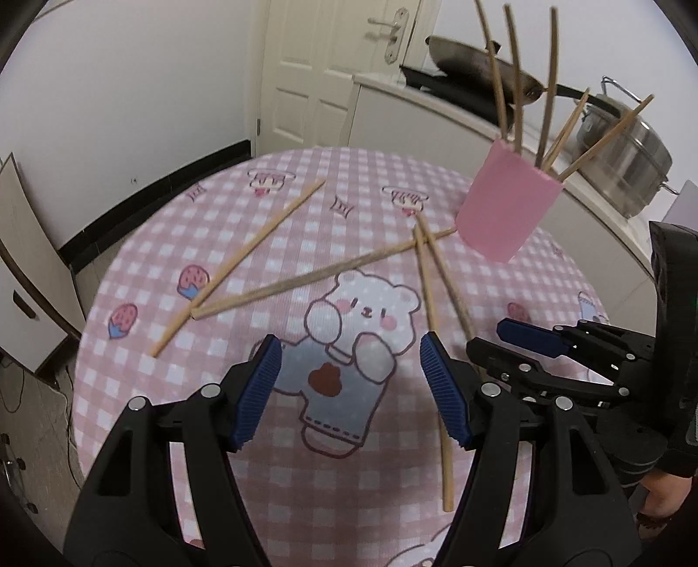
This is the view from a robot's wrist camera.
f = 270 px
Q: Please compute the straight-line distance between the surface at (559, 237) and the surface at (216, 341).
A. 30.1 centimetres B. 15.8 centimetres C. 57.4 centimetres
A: C
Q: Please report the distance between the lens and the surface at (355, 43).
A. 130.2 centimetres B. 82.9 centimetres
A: B
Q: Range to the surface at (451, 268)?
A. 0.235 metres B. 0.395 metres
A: A
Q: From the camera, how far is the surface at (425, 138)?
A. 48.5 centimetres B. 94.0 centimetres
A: A
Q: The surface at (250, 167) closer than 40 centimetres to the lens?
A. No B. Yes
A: B
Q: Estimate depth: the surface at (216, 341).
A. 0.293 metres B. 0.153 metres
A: B
